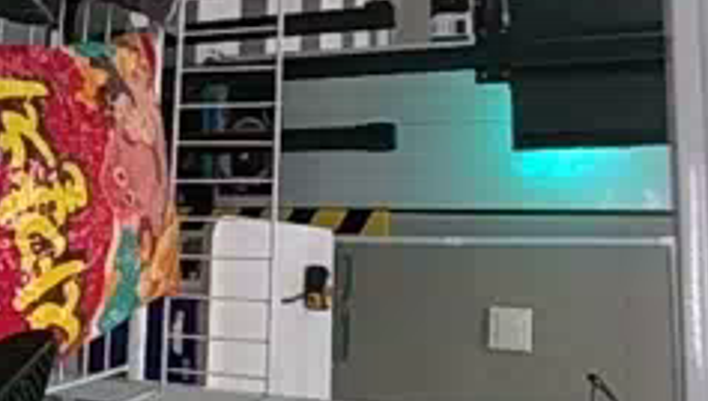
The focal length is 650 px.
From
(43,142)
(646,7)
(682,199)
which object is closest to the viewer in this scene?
(43,142)

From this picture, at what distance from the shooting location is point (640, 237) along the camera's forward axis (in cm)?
193.5

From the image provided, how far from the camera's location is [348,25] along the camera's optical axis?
1605mm

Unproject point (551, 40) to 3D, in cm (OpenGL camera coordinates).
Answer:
(38.2, 31.3, -128.3)

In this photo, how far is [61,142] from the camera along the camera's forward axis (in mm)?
280

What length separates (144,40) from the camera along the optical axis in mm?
390

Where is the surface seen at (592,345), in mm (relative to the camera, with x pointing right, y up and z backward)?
(667, -406, -1894)

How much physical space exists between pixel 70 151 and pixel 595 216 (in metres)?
1.892

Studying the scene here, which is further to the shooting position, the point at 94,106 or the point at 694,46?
the point at 694,46

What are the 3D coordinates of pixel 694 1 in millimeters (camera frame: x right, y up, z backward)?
(202, 119, -396)

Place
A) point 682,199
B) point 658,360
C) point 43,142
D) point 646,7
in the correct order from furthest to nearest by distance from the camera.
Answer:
1. point 658,360
2. point 646,7
3. point 682,199
4. point 43,142

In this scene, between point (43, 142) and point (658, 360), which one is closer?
point (43, 142)

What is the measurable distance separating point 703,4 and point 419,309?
1.688 m

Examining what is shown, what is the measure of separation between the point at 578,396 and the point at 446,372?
0.367 meters

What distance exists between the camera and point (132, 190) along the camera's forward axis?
0.339 m

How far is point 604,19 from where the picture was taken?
128.5cm

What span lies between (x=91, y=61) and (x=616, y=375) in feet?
6.099

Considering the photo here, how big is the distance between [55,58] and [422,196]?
5.928ft

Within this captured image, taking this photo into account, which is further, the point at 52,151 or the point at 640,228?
the point at 640,228

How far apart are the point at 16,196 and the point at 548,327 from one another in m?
1.847

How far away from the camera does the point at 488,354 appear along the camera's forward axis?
1.961 meters

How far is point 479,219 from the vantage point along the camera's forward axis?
81.32 inches

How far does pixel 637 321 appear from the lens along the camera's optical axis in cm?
187.3
